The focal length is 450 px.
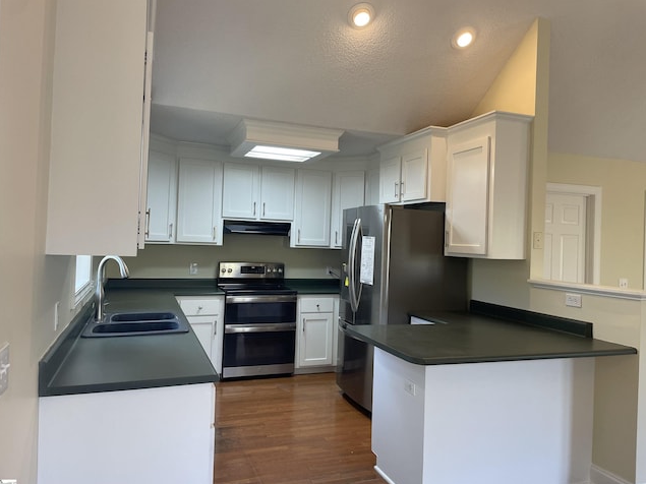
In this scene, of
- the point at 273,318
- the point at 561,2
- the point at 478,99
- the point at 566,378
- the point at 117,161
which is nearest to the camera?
the point at 117,161

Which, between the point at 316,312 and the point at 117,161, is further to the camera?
the point at 316,312

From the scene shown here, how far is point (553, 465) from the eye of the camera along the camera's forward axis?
2.43m

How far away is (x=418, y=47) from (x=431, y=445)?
251 cm

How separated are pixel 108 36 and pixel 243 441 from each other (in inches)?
99.1

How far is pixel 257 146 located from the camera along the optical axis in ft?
12.1

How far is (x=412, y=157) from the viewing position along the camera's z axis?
12.1 ft

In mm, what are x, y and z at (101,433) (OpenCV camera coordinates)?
(-783, 677, 1584)

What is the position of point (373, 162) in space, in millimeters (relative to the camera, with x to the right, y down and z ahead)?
(536, -841, 4731)

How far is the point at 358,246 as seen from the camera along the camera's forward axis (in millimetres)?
3744

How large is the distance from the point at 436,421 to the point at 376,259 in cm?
150

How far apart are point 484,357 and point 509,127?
1644 mm

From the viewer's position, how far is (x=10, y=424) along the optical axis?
1190 millimetres

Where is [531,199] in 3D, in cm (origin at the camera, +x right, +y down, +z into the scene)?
(140, -28, 302)

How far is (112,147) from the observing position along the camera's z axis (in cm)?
162

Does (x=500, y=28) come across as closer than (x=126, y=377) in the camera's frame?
No

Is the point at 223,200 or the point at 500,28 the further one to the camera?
the point at 223,200

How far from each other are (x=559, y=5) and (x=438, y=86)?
2.96 ft

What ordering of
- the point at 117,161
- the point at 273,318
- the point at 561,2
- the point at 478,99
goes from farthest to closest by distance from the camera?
the point at 273,318 > the point at 478,99 > the point at 561,2 > the point at 117,161

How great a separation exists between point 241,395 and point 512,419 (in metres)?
2.36

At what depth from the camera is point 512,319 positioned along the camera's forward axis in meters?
3.11

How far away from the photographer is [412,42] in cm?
306

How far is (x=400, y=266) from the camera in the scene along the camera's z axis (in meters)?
3.41
